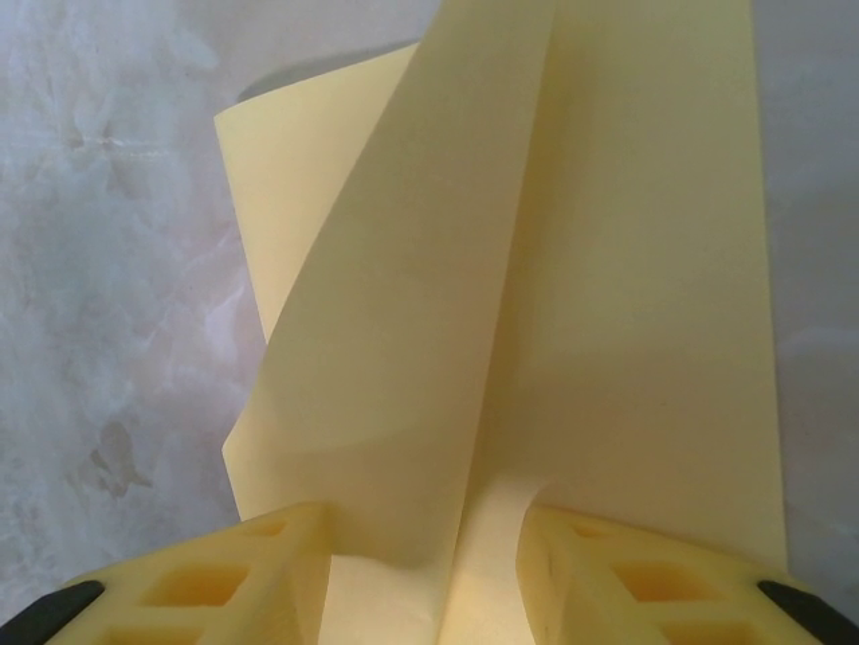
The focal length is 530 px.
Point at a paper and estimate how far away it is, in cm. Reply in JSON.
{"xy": [624, 406], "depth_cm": 7.7}
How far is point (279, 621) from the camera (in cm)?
6.6
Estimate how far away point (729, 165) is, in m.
0.06
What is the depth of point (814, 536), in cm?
6.6
